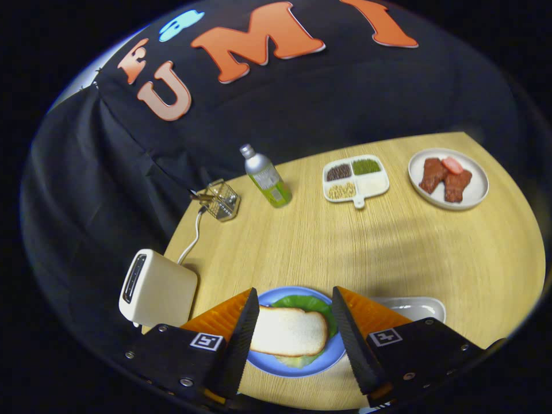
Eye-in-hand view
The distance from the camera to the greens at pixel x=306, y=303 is 28.2 cm.
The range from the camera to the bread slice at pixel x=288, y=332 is 24.1 cm.
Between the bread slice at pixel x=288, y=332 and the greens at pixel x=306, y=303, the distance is 6.7 cm.
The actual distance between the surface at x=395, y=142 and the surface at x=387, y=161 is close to 13.1 cm.
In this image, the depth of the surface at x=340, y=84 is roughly 43.3 cm.
